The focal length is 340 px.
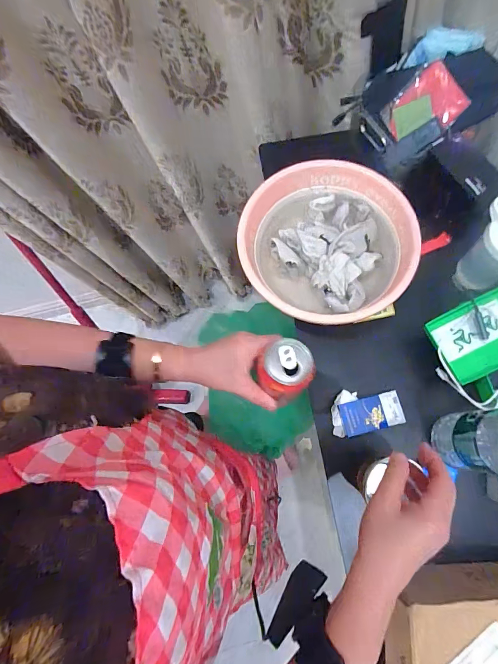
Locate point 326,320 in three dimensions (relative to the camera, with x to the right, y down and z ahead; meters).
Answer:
(0.127, -0.014, 0.512)

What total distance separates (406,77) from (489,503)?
2.293ft

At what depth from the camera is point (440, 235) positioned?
569mm

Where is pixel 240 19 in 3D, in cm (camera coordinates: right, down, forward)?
(-0.2, -41.9, 48.6)

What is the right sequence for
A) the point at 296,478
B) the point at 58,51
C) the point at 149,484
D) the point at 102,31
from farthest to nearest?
the point at 296,478 > the point at 58,51 > the point at 102,31 > the point at 149,484

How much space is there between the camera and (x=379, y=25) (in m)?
0.501

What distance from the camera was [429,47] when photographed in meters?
0.514

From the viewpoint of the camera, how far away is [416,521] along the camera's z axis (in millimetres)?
257

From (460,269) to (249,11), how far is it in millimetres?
481

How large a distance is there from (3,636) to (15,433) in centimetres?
9.9

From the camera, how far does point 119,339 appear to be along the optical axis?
0.395 meters

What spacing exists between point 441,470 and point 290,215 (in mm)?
488

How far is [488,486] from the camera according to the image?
1.528 feet

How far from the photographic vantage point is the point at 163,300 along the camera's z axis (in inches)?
46.49

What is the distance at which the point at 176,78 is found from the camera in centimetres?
64.4

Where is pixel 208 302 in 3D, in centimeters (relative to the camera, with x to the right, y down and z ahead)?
(-12.7, -9.9, 130.1)

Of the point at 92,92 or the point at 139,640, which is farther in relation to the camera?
the point at 92,92

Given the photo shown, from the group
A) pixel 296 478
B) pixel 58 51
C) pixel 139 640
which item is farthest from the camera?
pixel 296 478

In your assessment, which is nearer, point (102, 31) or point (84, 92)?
point (102, 31)

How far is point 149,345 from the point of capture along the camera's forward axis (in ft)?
1.323

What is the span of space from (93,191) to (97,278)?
0.265 m

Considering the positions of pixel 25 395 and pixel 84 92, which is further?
pixel 84 92

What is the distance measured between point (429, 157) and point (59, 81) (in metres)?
0.591
